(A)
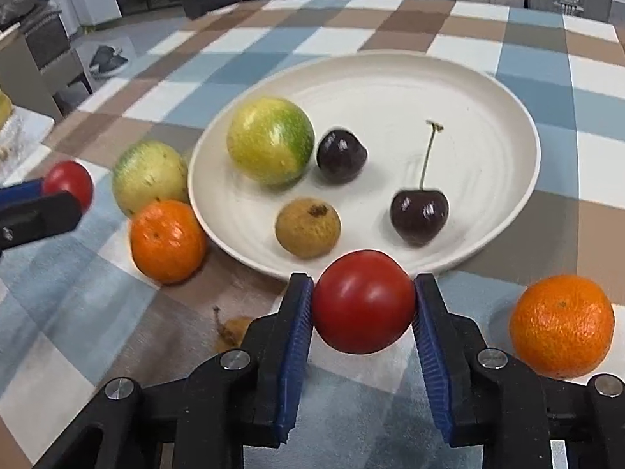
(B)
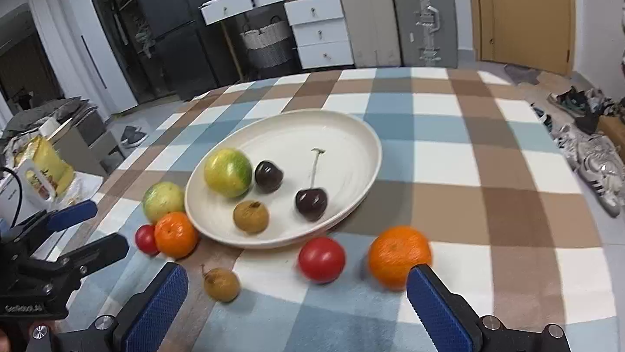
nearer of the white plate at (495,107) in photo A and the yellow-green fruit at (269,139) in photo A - the yellow-green fruit
